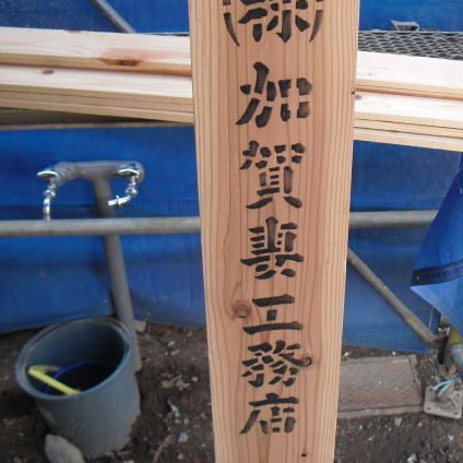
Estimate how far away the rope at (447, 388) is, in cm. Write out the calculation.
Endpoints: (435, 393), (458, 377)
Real size ≈ 8.5 cm
Size in pixels = √((458 - 435)² + (393 - 377)²) = 28 px
Focal length ≈ 730 px
Depth = focal length · real size / size in pixels = 730 · 8.5 / 28 = 221.6 cm
